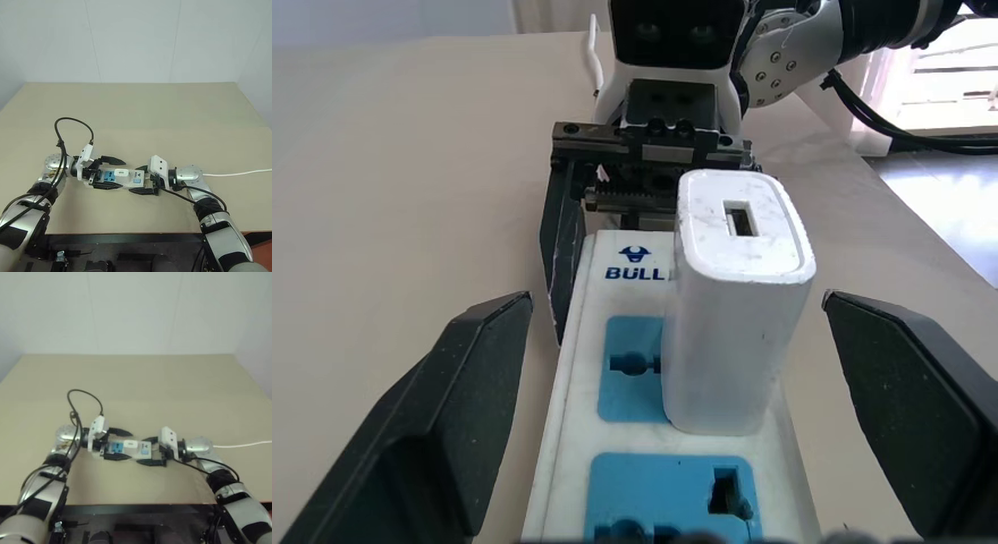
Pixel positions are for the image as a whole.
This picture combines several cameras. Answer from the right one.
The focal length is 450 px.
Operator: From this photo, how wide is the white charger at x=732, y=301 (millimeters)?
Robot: The breadth of the white charger at x=732, y=301 is about 24 mm.
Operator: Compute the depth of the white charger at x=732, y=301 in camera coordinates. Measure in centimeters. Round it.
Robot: Along the camera's viewing axis, the white charger at x=732, y=301 is 8 cm out.
